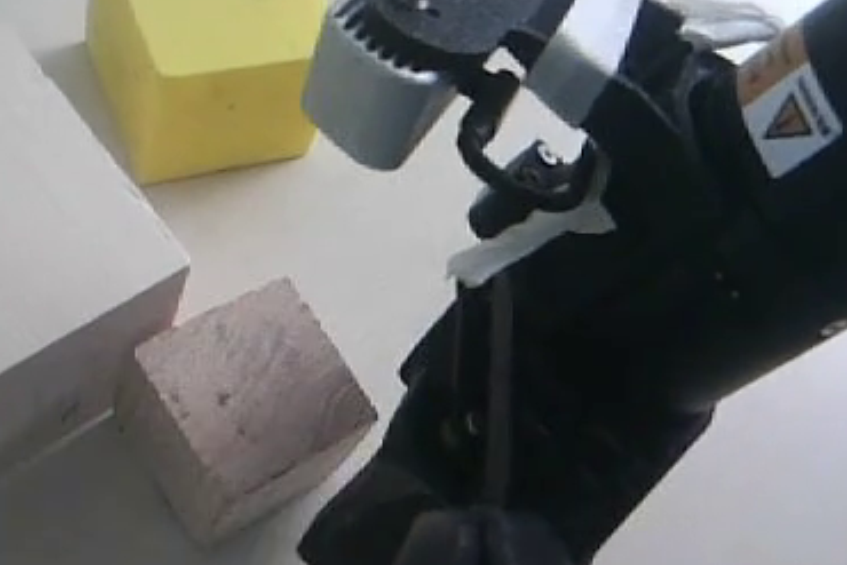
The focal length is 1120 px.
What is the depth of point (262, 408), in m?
0.297
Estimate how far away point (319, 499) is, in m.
0.345
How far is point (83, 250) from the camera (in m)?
0.268
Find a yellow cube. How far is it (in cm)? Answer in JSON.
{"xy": [204, 10], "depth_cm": 33.6}
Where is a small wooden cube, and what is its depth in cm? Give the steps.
Location: (241, 406)
Edge pixels: (149, 465), (335, 349)
Apparent size = √((335 - 149)² + (465 - 349)²) = 219 px
Physical size ≈ 6.2 cm
Distance = focal length × physical size / apparent size = 1120 × 6.2 / 219 = 31.7 cm
